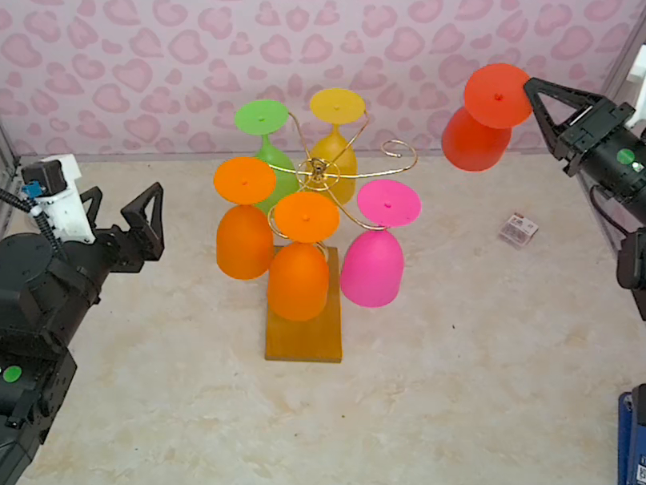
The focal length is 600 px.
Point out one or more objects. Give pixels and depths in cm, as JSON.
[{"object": "gold wire glass rack", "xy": [286, 341], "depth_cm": 94.7}, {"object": "green wine glass", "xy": [265, 118], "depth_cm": 82.3}, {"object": "yellow wine glass", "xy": [331, 161], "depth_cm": 78.7}]
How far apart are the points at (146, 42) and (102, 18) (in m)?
0.083
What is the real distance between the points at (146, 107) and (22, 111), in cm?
24.4
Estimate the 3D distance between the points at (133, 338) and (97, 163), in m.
0.415
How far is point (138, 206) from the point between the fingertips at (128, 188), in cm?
9.0
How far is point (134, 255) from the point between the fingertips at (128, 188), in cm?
9.9
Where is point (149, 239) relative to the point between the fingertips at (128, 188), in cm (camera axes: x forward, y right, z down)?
-7.5, 3.9, 5.5
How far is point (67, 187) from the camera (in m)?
0.594
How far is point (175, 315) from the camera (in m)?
1.003
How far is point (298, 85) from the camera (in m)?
1.137
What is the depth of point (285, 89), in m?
1.143
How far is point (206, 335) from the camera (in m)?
0.982
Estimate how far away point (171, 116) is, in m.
1.184
